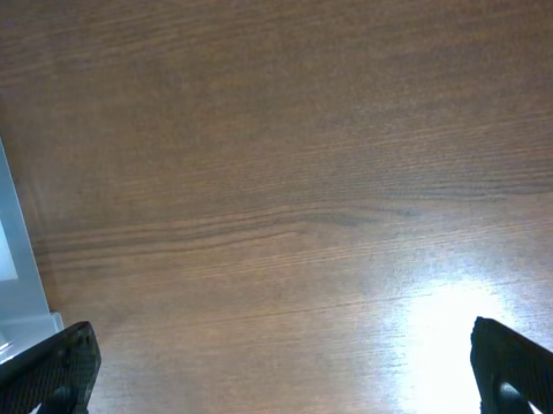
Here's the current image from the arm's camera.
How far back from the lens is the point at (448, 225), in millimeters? about 325 mm
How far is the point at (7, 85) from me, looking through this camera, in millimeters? about 318 mm
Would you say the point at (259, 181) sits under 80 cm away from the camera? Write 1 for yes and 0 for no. 1
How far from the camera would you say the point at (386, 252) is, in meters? about 0.33 m
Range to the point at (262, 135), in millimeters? about 317 mm
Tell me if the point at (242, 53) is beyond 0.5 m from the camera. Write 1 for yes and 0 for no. 0
